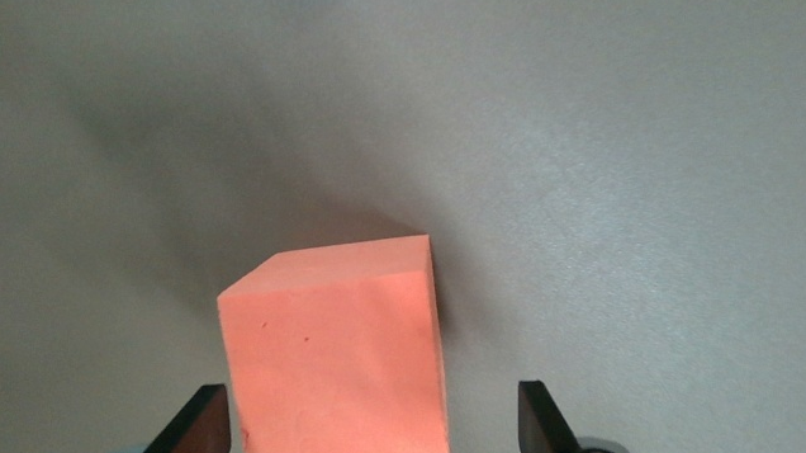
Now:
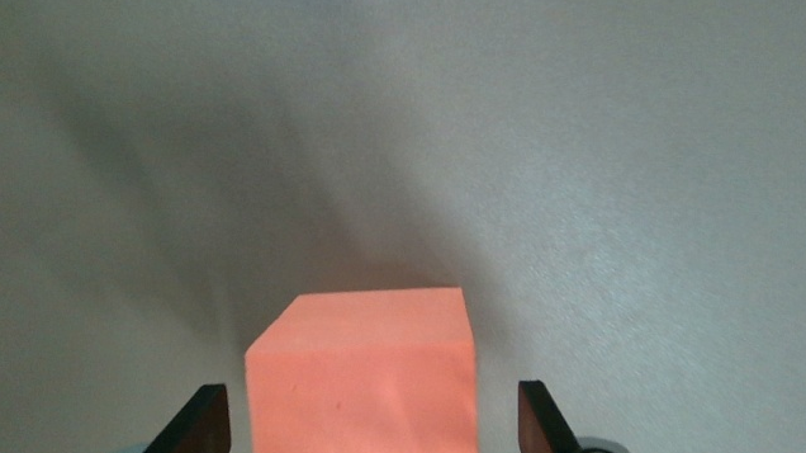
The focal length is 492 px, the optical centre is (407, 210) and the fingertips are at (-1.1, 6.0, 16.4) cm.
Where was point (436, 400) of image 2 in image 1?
[396, 333]
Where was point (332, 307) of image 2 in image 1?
[306, 260]
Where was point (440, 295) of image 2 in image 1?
[406, 241]
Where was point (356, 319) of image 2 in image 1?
[326, 266]
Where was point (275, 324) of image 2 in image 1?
[250, 274]
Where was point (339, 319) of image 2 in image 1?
[310, 267]
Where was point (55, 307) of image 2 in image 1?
[57, 287]
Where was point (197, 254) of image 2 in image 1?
[185, 228]
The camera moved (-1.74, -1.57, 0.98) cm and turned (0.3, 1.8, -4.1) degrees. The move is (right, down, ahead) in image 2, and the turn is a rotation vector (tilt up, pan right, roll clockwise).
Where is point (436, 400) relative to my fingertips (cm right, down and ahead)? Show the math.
Same point in image 1: (396, 333)
Lens distortion: small
Corrected for the turn = (396, 333) rotated by (-0.3, -1.8, 4.1) degrees = (372, 334)
Parallax in y = 334 − 400 = -66 px
Pixels from centre = 334 − 210 = 124 px
Depth = (focal length × move down − pixels from centre × move ahead) ÷ parallax = (492 × (-1.57) − 124 × 0.98) ÷ (-66) = (-772.44 − 121.52) ÷ (-66) = -893.96 ÷ (-66) = 13.5 cm
Right of the camera = (x − centre x) × depth ÷ focal length = (436 − 407) × 13.5 ÷ 492 = 0.8 cm
Down from the camera = (y − centre y) × depth ÷ focal length = (400 − 210) × 13.5 ÷ 492 = 5.2 cm
From the fingertips = (right, down, depth) − fingertips = (0.8, 5.2, 13.5) − (-1.1, 6.0, 16.4) = (1.9, -0.8, -2.9) cm
Between the fingers? maybe
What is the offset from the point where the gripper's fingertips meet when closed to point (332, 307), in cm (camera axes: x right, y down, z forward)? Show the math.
Same point in image 1: (306, 260)
Lens distortion: small
Corrected for the turn = (306, 260) rotated by (-0.3, -1.8, 4.1) degrees = (286, 255)
Parallax in y = 255 − 307 = -52 px
Pixels from centre = 255 − 210 = 45 px
Depth = (focal length × move down − pixels from centre × move ahead) ÷ parallax = (492 × (-1.57) − 45 × 0.98) ÷ (-52) = (-772.44 − 44.1) ÷ (-52) = -816.54 ÷ (-52) = 15.7 cm
Right of the camera = (x − centre x) × depth ÷ focal length = (332 − 407) × 15.7 ÷ 492 = -2.4 cm
Down from the camera = (y − centre y) × depth ÷ focal length = (307 − 210) × 15.7 ÷ 492 = 3.1 cm
From the fingertips = (right, down, depth) − fingertips = (-2.4, 3.1, 15.7) − (-1.1, 6.0, 16.4) = (-1.3, -2.9, -0.7) cm
Between the fingers? no
